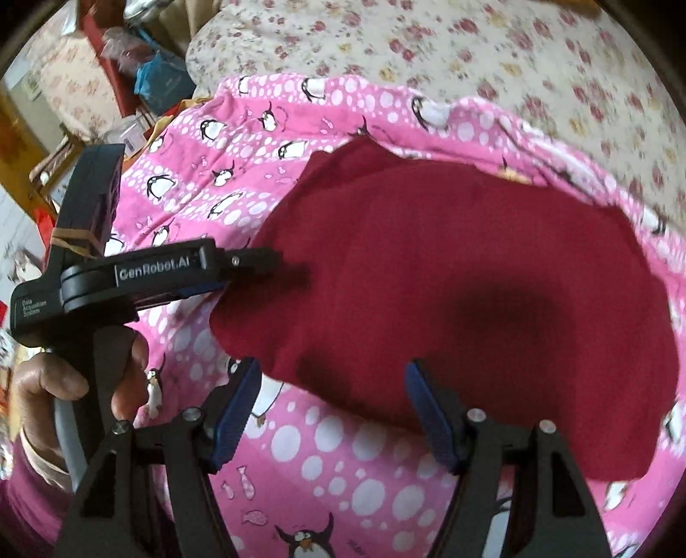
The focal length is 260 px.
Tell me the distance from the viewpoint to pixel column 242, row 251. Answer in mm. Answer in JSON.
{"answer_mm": 158}

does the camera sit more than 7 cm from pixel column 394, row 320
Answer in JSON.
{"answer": true}

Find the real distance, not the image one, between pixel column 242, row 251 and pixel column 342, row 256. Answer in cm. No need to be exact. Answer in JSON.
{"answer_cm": 7}

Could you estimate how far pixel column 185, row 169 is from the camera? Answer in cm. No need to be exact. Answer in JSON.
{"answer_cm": 37}

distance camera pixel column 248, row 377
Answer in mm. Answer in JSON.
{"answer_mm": 99}

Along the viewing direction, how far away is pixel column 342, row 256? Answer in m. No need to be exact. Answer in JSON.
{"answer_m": 0.19}

